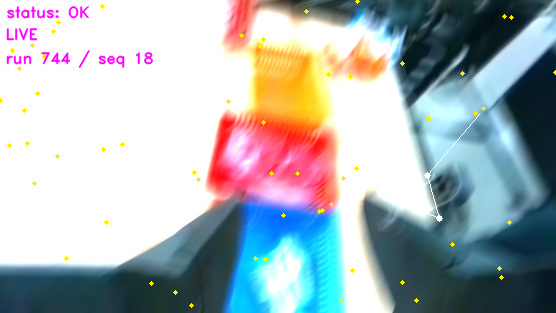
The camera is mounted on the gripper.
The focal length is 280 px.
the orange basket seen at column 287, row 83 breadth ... 12.3cm
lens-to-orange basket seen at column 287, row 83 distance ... 49.6cm
